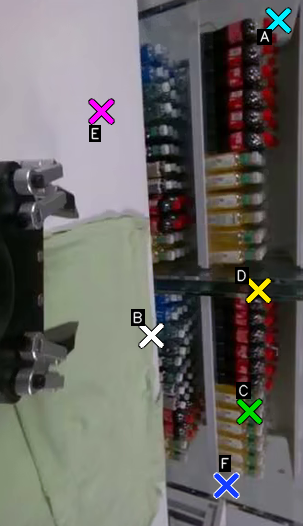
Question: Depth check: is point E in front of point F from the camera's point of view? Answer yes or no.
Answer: Yes

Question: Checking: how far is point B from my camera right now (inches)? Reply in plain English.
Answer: Looks like 20.9 inches.

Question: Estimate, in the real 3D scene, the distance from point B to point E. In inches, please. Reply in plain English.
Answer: Looks like 14.1 inches.

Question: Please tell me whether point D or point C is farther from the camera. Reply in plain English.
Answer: point C

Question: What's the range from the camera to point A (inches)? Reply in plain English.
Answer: 46.2 inches or so.

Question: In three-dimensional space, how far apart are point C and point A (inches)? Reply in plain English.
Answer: Around 63.0 inches.

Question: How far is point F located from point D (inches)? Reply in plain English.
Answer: Straight line: 36.8 inches.

